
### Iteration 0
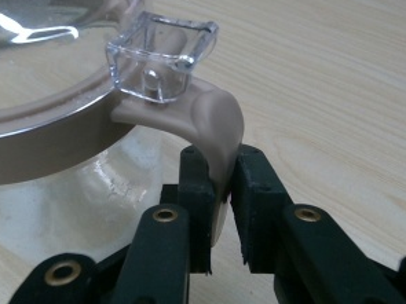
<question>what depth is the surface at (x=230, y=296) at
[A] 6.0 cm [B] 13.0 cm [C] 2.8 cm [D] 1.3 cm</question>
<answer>B</answer>
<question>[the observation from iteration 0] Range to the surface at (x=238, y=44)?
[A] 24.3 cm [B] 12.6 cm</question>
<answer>A</answer>

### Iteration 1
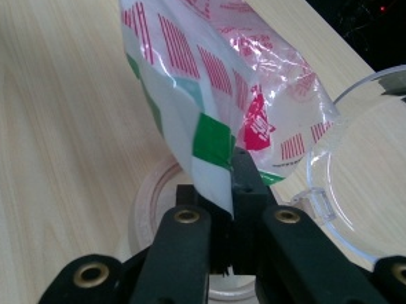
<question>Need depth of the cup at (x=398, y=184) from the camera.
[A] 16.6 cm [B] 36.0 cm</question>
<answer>B</answer>
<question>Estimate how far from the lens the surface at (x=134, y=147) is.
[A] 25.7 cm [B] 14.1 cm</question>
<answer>A</answer>
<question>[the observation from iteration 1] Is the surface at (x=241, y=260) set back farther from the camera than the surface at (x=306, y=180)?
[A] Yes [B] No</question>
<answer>B</answer>
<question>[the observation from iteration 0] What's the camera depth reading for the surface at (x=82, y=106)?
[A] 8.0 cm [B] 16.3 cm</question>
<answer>A</answer>
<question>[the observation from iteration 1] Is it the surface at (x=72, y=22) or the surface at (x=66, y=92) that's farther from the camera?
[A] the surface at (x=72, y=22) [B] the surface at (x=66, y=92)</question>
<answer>A</answer>
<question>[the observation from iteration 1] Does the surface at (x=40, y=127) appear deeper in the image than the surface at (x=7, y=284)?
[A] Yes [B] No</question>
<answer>A</answer>
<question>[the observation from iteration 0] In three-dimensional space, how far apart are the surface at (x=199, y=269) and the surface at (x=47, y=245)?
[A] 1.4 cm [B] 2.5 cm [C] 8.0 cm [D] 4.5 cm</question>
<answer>C</answer>
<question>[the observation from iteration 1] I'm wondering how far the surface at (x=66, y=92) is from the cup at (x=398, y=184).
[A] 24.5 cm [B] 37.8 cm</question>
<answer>B</answer>
